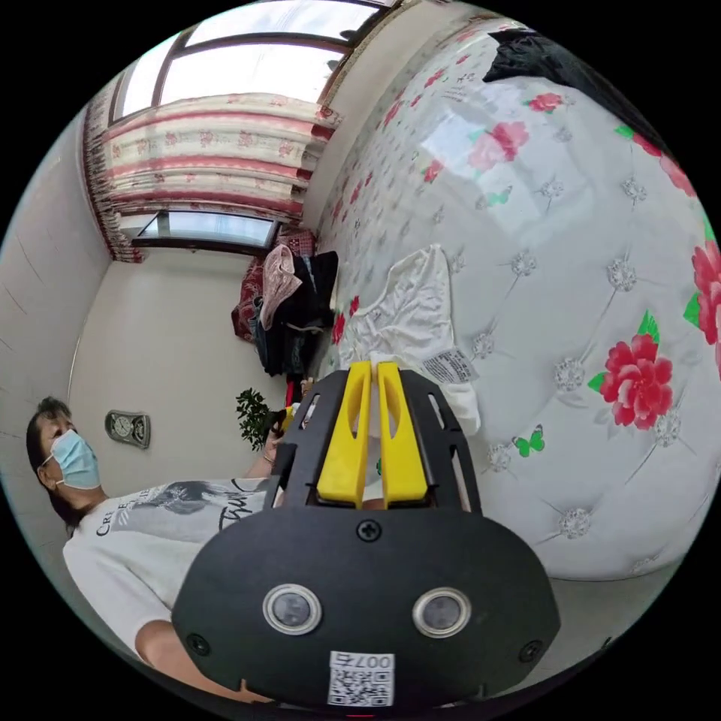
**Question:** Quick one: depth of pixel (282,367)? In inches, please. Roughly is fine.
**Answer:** It's roughly 53 in from the lens.

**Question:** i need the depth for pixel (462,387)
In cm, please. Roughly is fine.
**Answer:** 28 cm.

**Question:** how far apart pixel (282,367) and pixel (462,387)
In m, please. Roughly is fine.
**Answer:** My estimate is 1.26 m.

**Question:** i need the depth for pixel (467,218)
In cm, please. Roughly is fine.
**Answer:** It's roughly 29 cm from the lens.

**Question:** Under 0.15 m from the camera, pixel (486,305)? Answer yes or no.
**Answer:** no

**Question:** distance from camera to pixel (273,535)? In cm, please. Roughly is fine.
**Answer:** Approximately 4 cm.

